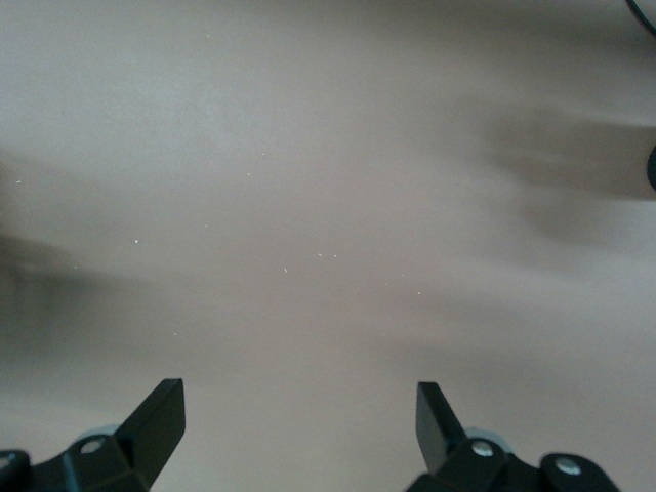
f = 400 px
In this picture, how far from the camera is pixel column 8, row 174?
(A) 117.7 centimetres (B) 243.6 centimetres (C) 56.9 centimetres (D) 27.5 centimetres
C
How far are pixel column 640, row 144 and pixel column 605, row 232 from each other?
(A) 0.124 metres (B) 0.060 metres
A
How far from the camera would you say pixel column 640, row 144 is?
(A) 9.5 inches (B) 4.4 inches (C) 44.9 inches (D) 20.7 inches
D
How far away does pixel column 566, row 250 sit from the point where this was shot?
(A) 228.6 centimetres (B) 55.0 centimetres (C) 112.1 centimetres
B
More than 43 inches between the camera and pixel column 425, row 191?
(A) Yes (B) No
B
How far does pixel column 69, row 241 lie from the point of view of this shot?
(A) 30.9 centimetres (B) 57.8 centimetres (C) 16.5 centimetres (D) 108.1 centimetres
B
